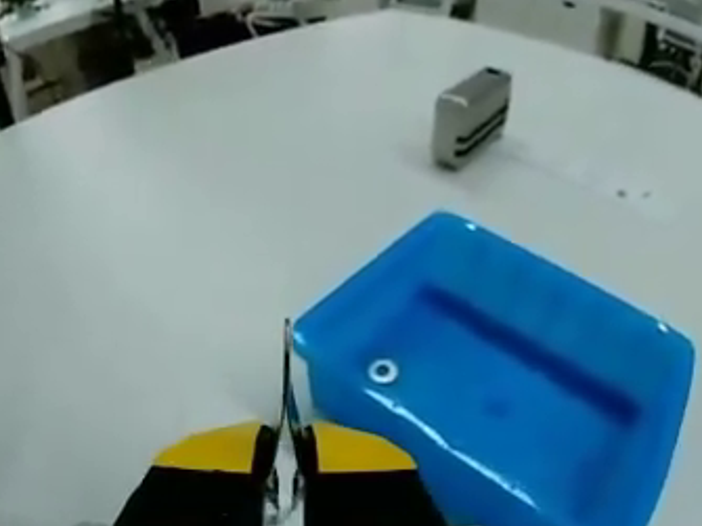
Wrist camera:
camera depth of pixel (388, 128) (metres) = 0.445
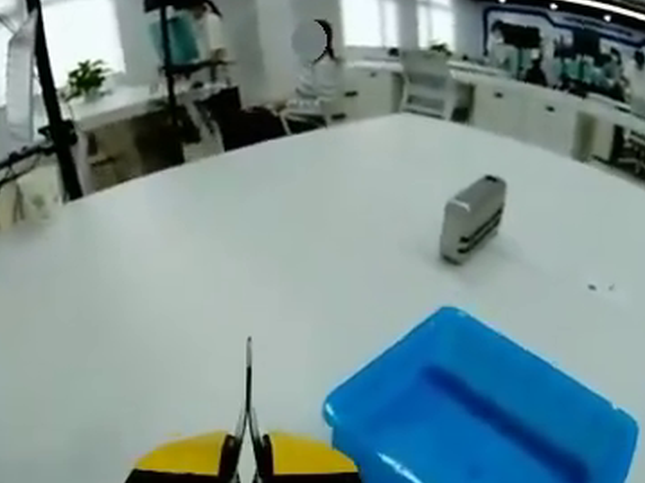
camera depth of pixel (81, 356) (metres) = 0.262
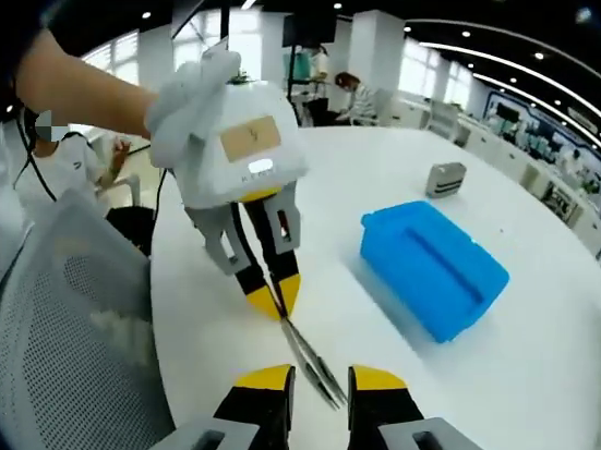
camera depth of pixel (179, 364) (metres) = 0.166
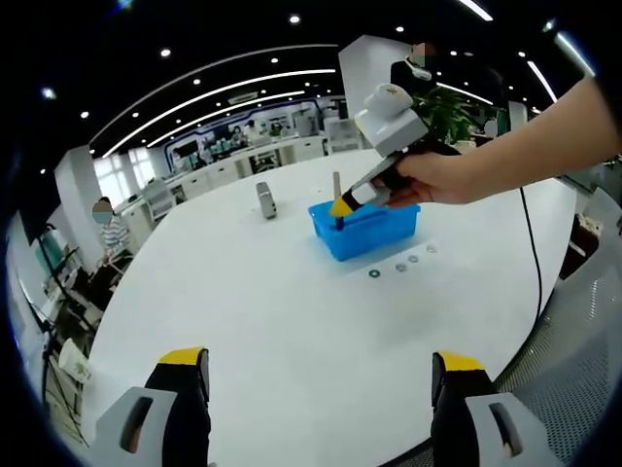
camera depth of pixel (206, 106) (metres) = 3.753
